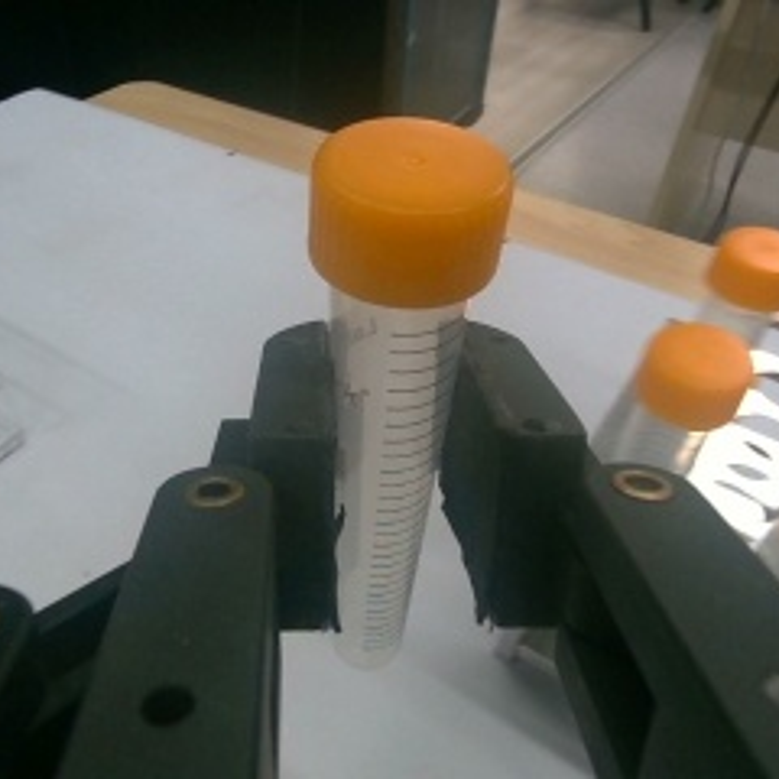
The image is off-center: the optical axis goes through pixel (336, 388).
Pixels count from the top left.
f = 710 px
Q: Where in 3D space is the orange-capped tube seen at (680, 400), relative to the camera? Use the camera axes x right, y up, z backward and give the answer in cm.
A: 6.5, -0.2, -13.3
